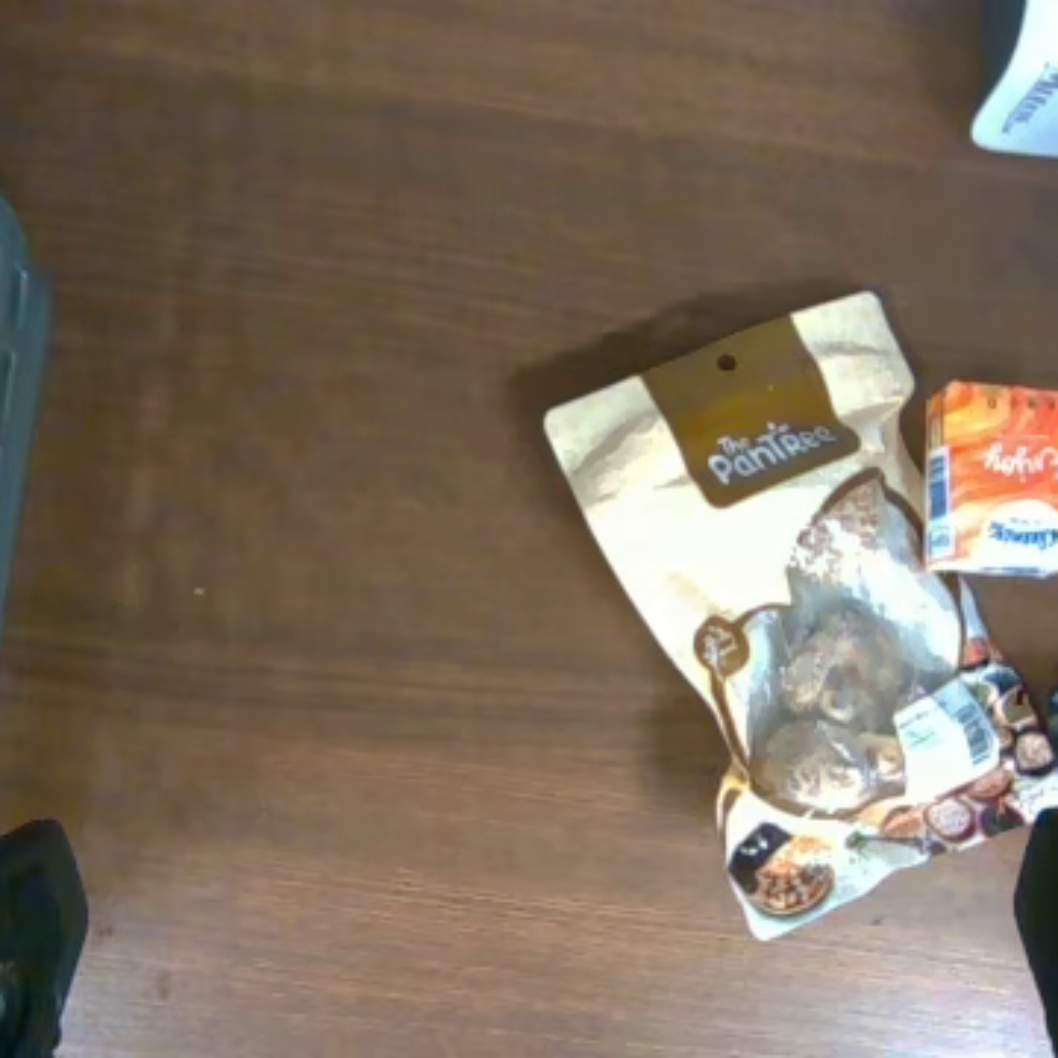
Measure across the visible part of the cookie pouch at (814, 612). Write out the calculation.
True span ≈ 21.7 cm
Edge pixels: (705, 347), (917, 863)
Span in pixels = √((917 − 705)² + (863 − 347)²) = 558 px
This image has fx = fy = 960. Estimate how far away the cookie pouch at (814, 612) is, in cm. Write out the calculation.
Depth = focal length × true span ÷ span in pixels = 960 × 21.7 ÷ 558 = 37.3 cm
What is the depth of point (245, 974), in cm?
37.9
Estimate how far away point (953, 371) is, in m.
0.41
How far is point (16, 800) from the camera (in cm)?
38.1
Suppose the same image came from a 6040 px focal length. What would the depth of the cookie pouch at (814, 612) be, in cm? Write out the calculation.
Depth = focal length × true span ÷ span in pixels = 6040 × 21.7 ÷ 558 = 234.9 cm
